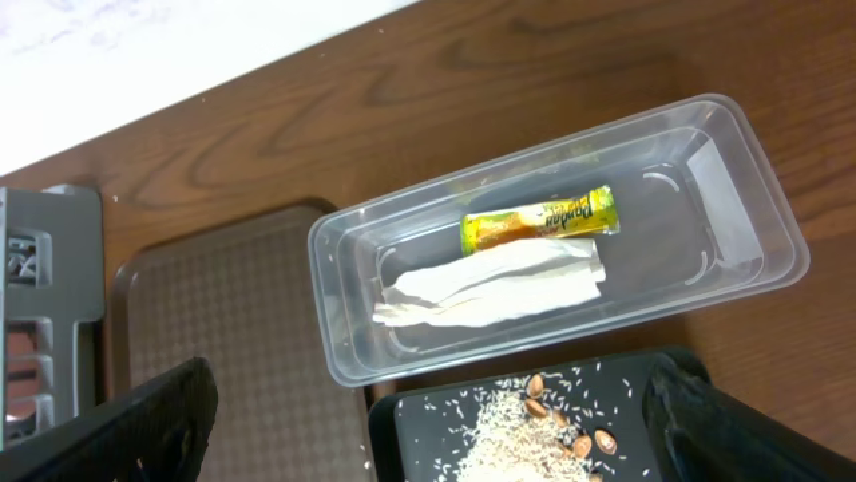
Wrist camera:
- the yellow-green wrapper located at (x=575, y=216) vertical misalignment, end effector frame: Down by 62 mm
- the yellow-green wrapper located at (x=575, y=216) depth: 364 mm
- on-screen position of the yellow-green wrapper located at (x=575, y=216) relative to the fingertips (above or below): Above
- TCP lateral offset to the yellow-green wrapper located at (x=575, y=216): Right by 125 mm
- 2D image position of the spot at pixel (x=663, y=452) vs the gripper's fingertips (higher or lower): Lower
